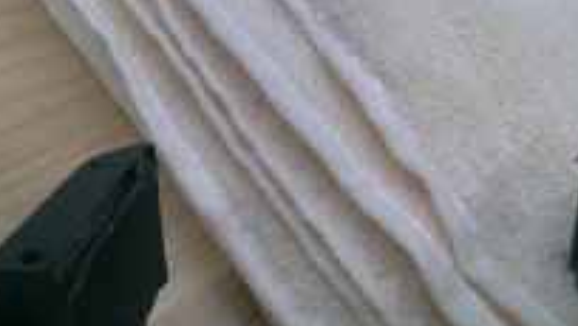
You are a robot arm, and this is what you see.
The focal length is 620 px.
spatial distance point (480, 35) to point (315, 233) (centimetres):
5.3
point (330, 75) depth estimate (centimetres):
11.7
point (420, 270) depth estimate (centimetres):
9.9
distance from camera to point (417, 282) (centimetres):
10.3
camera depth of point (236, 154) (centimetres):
11.8
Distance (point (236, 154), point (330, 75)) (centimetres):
2.3
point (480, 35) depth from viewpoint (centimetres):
12.2
